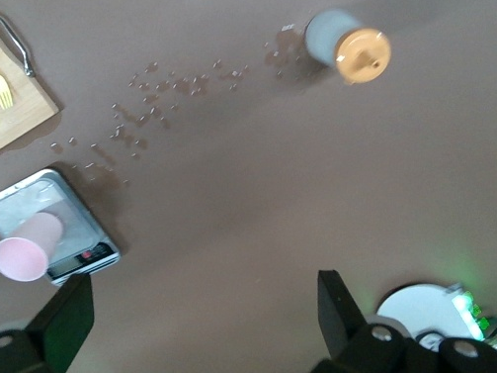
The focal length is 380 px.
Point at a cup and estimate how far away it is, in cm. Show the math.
Location: (22, 254)
Edges: (16, 229), (46, 268)
Apparent size = √((46 − 16)² + (268 − 229)²) = 49 px
Physical size ≈ 7.2 cm
Distance from the camera = focal length × physical size / apparent size = 380 × 7.2 / 49 = 55.8 cm
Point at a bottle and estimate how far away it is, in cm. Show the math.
Location: (340, 42)
Edges: (332, 66), (362, 25)
Apparent size = √((362 − 332)² + (66 − 25)²) = 51 px
Physical size ≈ 5.0 cm
Distance from the camera = focal length × physical size / apparent size = 380 × 5.0 / 51 = 37.3 cm
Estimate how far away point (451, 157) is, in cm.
59.6
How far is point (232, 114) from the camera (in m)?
0.58
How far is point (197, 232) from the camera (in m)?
0.66
